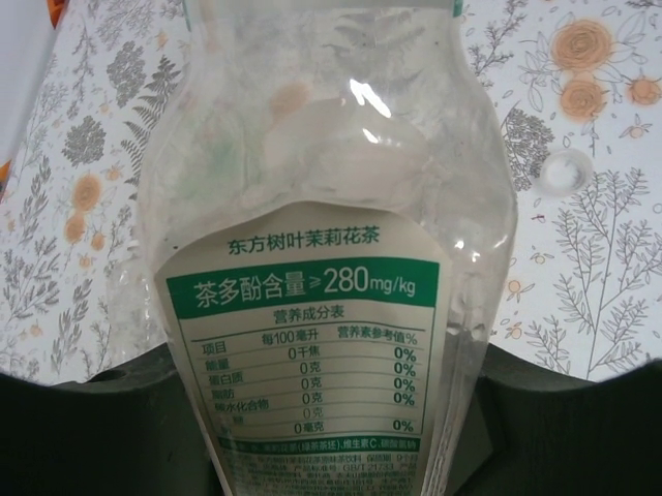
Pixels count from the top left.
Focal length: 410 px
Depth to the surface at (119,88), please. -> Depth: 44.4 centimeters.
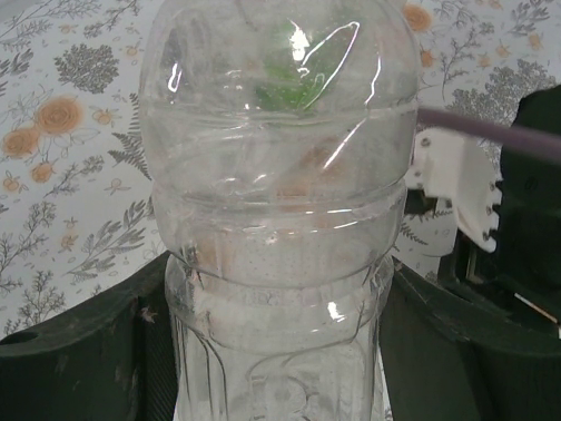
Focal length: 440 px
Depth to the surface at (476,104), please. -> Depth: 45.5 centimeters.
